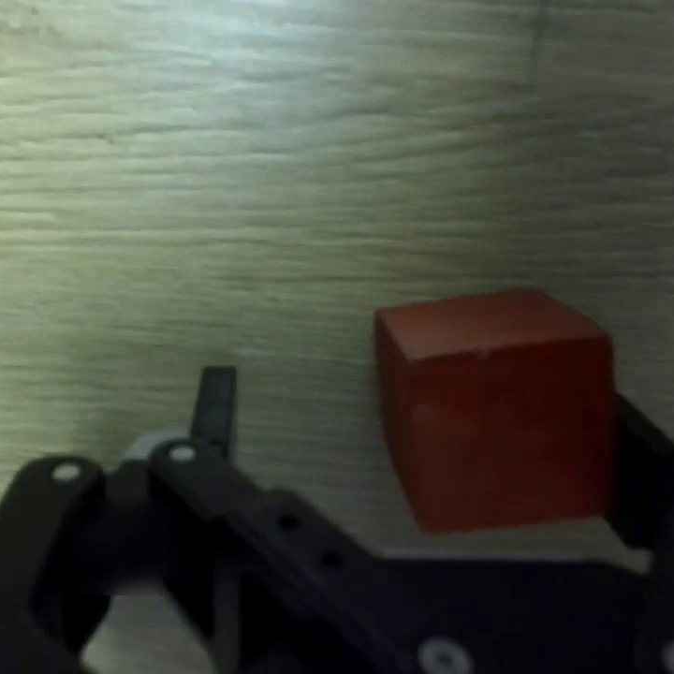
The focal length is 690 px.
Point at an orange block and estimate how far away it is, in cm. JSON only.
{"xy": [500, 432], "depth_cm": 13.8}
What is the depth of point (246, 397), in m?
0.180
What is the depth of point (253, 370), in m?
0.179
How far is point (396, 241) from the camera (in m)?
0.171
